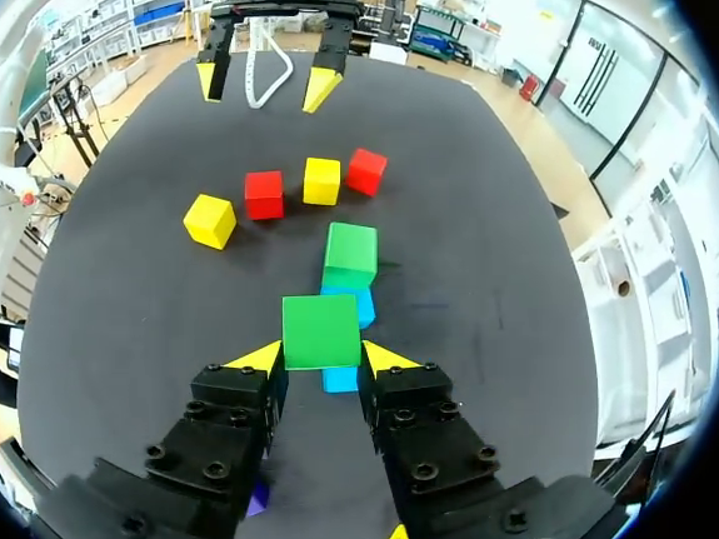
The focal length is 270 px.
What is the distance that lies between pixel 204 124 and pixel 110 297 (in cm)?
24.0

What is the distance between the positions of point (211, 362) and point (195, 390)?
11.8 centimetres

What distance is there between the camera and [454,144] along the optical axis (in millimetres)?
328

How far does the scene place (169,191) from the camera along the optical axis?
0.21 metres

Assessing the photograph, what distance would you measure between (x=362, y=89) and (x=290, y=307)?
1.302ft

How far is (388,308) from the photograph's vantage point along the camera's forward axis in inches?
8.04

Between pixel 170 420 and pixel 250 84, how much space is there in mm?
330

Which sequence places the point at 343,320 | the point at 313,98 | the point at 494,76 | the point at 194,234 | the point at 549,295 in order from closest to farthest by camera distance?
the point at 343,320 < the point at 313,98 < the point at 194,234 < the point at 549,295 < the point at 494,76

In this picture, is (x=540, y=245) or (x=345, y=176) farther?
(x=540, y=245)

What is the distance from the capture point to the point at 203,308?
0.564 ft

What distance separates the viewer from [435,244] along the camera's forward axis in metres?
0.24

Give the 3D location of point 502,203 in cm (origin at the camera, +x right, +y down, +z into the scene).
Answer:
(18.3, -7.9, 29.3)

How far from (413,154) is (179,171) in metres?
0.27

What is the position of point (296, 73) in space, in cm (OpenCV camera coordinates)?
(-9.9, -33.4, 35.0)

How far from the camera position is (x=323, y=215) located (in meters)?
0.23

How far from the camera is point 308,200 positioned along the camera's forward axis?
9.03 inches

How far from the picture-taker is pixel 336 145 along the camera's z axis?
0.907 ft

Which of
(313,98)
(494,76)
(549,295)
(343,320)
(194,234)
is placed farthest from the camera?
(494,76)

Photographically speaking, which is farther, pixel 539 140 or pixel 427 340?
pixel 539 140

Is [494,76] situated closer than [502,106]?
No

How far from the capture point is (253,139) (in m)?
0.26

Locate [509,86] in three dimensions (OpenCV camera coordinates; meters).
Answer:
(2.515, -2.802, 2.950)

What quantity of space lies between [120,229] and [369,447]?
290mm
